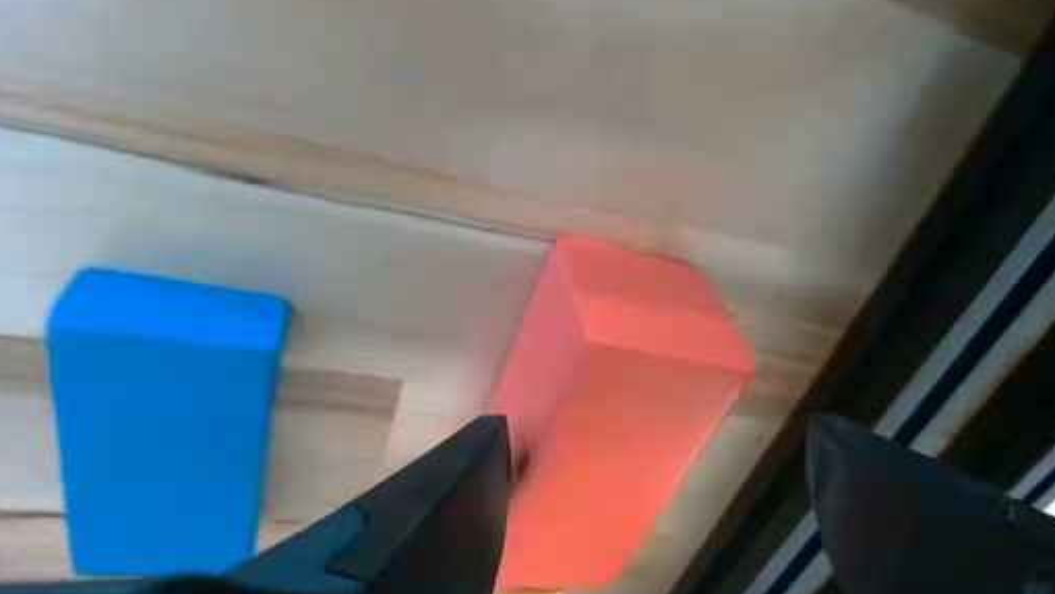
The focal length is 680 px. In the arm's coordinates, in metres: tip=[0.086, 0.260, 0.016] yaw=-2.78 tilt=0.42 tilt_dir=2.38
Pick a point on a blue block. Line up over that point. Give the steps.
Blue block: pixel (164, 419)
Spot straight below the gripper: (667, 440)
Gap right in the picture ≈ -0.076 m
Gap up in the picture ≈ 0.009 m
Picture right, in the arm's axes = (cos(yaw), sin(yaw)) = (cos(-2.78), sin(-2.78)) = (-0.935, -0.354)
Picture up, in the arm's axes = (-sin(yaw), cos(yaw)) = (0.354, -0.935)
Move = gap right × picture right + gap up × picture up = -0.076 × (-0.935, -0.354) + 0.009 × (0.354, -0.935) = (0.074, 0.018) m
Goal = tip + move = (0.086, 0.260) + (0.074, 0.018) = (0.160, 0.278) m
Distance to move = √(0.074² + 0.018²) = 0.076 m
Already lined up (within 0.02 m)? 0.076 ≥ 0.02, so no
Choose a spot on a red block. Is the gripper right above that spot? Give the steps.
Red block: pixel (611, 408)
Spot straight below the gripper: (667, 440)
Gap right in the picture ≈ -0.009 m
Gap up in the picture ≈ 0.010 m
Picture right, in the arm's axes = (cos(yaw), sin(yaw)) = (cos(-2.78), sin(-2.78)) = (-0.935, -0.354)
Picture up, in the arm's axes = (-sin(yaw), cos(yaw)) = (0.354, -0.935)
Move = gap right × picture right + gap up × picture up = -0.009 × (-0.935, -0.354) + 0.010 × (0.354, -0.935) = (0.012, -0.006) m
Goal = tip + move = (0.086, 0.260) + (0.012, -0.006) = (0.098, 0.254) m
Distance to move = √(0.012² + (-0.006)²) = 0.013 m
Lined up (within 0.02 m)? 0.013 < 0.02, so yes
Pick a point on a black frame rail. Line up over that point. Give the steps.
Black frame rail: pixel (1004, 325)
Spot straight below the gripper: (667, 440)
Gap right in the picture ≈ 0.068 m
Gap up in the picture ≈ 0.003 m
Picture right, in the arm's axes = (cos(yaw), sin(yaw)) = (cos(-2.78), sin(-2.78)) = (-0.935, -0.354)
Picture up, in the arm's axes = (-sin(yaw), cos(yaw)) = (0.354, -0.935)
Move = gap right × picture right + gap up × picture up = 0.068 × (-0.935, -0.354) + 0.003 × (0.354, -0.935) = (-0.063, -0.027) m
Goal = tip + move = (0.086, 0.260) + (-0.063, -0.027) = (0.023, 0.233) m
Distance to move = √((-0.063)² + (-0.027)²) = 0.069 m
Already lined up (within 0.02 m)? 0.069 ≥ 0.02, so no
